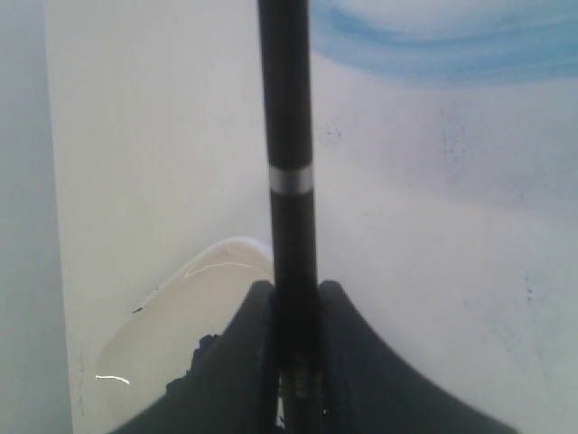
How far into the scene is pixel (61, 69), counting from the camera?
~0.35 m
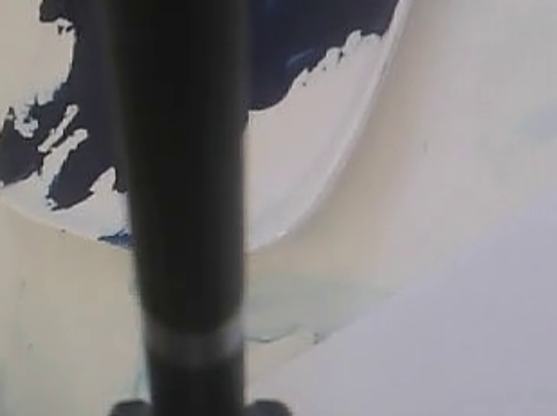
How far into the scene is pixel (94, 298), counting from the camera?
~0.40 m
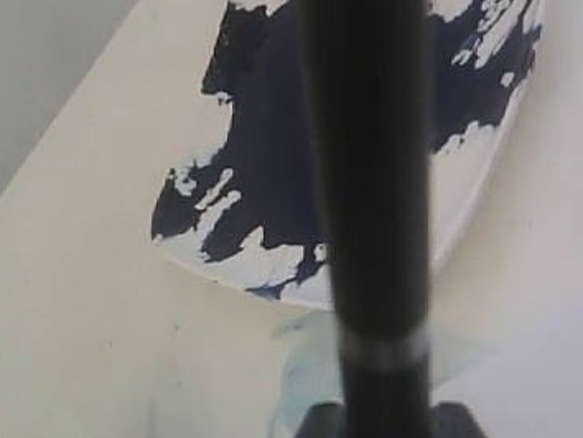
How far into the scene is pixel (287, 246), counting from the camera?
~0.40 m
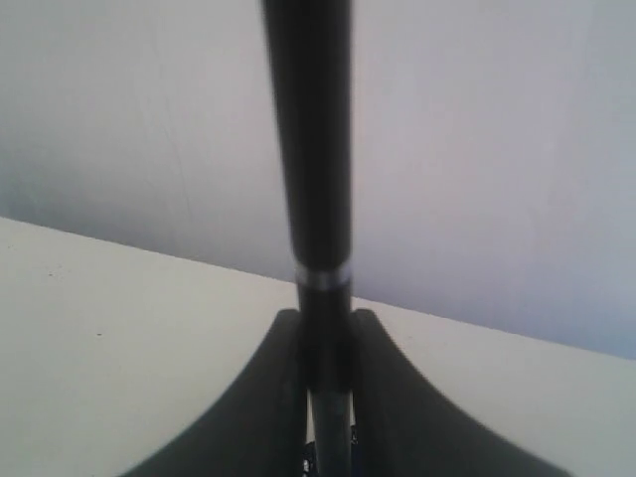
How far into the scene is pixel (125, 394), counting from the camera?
~0.46 m
